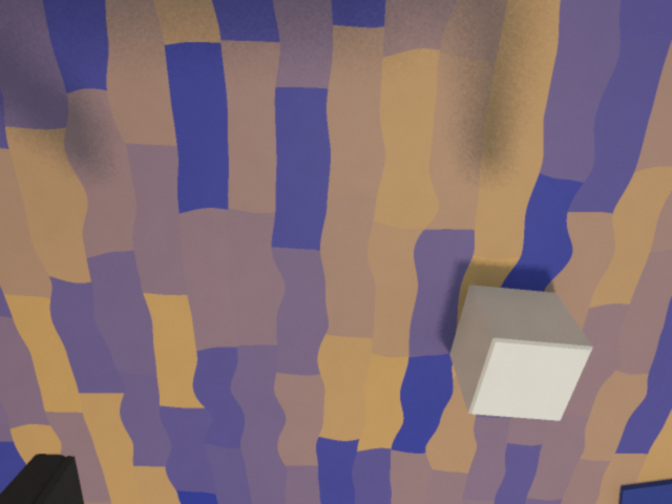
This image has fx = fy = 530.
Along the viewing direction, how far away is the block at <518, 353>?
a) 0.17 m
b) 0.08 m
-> a)
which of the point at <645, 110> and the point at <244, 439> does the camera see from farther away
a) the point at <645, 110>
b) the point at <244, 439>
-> b)
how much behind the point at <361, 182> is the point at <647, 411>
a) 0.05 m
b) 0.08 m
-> a)
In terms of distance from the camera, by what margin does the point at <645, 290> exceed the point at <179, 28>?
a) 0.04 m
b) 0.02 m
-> a)
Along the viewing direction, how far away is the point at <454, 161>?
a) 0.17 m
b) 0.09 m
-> a)
